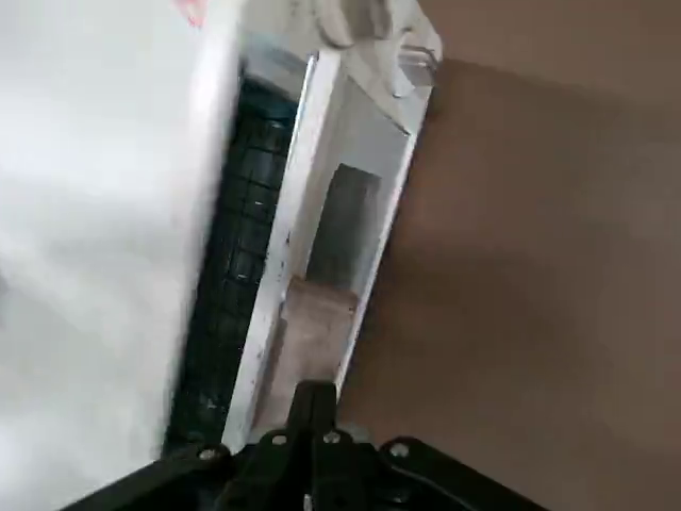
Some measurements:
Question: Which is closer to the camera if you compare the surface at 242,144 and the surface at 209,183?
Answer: the surface at 209,183

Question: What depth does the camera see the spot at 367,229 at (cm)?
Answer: approx. 27.6 cm

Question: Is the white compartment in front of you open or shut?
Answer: Open

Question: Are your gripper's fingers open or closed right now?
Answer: They look closed.

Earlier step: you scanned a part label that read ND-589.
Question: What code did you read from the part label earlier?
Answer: The part label read ND-589.

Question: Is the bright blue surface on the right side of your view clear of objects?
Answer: The surface on the right is brown, not bright blue, and its visible area looks clear.

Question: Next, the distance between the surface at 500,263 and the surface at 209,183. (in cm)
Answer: approx. 20.9 cm

